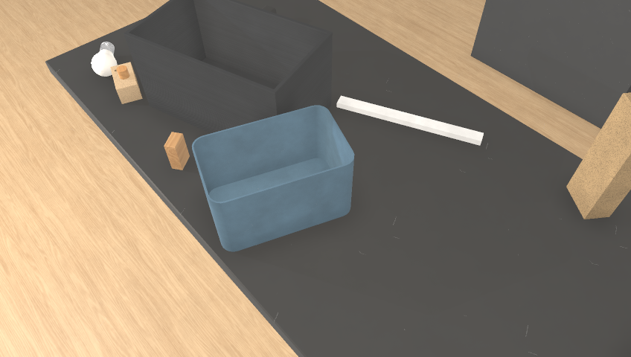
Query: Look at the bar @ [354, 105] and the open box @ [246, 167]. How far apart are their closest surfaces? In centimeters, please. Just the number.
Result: 12.3
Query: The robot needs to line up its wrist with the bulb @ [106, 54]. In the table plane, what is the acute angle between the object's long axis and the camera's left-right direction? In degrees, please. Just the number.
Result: 82
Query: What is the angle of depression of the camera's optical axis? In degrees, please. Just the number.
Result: 51
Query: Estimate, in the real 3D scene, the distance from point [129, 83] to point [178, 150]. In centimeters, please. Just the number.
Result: 20.3
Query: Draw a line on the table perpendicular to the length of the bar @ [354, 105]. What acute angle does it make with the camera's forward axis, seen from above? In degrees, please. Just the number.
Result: 22
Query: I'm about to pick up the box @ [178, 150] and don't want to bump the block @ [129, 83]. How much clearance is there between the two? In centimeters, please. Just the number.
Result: 16.5
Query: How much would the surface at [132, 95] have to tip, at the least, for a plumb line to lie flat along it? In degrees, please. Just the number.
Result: 0
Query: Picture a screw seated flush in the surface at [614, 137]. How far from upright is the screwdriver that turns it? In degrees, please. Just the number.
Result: 90
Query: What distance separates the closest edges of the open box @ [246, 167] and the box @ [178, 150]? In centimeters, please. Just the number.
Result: 6.5
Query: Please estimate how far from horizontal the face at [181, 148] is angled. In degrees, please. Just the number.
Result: 90
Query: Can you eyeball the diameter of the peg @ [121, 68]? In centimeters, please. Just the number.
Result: 1.8
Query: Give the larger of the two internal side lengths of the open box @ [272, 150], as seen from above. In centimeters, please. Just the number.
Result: 19.4
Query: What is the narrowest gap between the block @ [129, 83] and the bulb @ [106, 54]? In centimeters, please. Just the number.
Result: 0.9
